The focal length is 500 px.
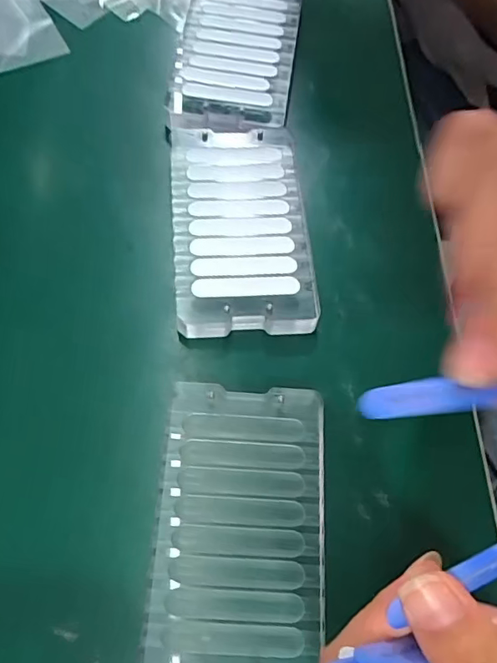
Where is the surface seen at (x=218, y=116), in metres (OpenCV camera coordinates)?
(-0.017, -0.111, 0.306)

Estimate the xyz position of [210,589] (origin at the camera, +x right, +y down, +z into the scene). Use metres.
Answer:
(-0.015, 0.101, 0.174)

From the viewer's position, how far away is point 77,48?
34.6 cm

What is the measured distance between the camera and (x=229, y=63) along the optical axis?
1.079ft

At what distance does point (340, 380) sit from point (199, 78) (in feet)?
0.651

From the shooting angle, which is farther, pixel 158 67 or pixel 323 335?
pixel 158 67

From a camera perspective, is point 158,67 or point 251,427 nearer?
point 251,427

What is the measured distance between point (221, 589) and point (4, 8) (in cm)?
37.6

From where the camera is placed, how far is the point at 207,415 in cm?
21.2

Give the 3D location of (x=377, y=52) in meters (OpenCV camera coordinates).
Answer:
(0.082, -0.169, 0.365)

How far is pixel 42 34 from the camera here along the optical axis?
0.346 meters

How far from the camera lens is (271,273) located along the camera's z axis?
25.4 centimetres

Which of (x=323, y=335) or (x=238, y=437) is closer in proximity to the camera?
(x=238, y=437)

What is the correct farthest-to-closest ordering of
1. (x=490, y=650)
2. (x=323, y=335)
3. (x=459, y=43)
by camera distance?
(x=459, y=43) > (x=323, y=335) > (x=490, y=650)

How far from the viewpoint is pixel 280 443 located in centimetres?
20.7

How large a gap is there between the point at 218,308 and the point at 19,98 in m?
0.186

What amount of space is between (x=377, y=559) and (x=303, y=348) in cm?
10.4

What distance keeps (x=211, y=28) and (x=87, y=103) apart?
8.8cm

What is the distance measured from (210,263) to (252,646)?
173mm

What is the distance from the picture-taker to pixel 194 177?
0.282 m

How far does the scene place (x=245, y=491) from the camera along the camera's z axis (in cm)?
19.5

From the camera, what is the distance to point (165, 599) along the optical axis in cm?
17.0

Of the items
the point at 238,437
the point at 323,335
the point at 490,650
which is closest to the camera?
the point at 490,650
